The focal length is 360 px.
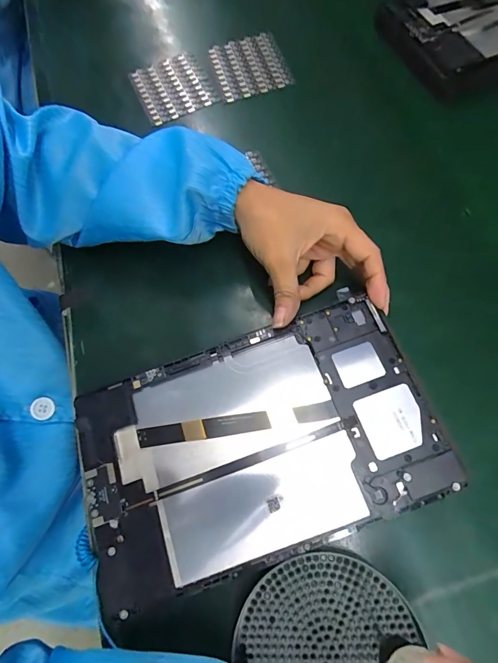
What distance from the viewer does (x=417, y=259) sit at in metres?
0.321

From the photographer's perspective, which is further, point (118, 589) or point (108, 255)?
point (108, 255)

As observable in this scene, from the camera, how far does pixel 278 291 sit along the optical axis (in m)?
0.275

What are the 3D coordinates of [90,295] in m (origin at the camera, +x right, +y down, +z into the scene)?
(-0.148, -0.034, 0.343)

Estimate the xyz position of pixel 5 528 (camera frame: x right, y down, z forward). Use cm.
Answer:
(-17.1, 13.9, 25.5)

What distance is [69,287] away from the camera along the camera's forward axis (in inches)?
13.57

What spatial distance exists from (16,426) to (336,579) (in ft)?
0.909

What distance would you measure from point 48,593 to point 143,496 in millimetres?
266

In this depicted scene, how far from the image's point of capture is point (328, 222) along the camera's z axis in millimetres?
264

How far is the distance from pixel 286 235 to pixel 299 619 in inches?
10.15

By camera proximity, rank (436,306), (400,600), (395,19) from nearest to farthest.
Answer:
(400,600) < (436,306) < (395,19)

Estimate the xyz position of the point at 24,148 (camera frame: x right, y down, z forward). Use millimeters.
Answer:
(-179, -147, 297)

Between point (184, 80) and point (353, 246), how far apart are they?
12.81 inches

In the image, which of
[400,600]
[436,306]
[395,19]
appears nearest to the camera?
[400,600]

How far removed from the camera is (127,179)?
30.2cm

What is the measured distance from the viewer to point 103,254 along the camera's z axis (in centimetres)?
35.8

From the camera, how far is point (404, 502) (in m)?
0.227

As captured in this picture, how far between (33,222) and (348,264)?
0.896 ft

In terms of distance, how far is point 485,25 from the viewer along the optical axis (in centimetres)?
41.6

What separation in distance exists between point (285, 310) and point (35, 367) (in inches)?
8.73

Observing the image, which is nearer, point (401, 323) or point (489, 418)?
point (489, 418)

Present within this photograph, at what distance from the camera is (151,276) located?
13.75 inches

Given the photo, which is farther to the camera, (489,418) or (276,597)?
(489,418)
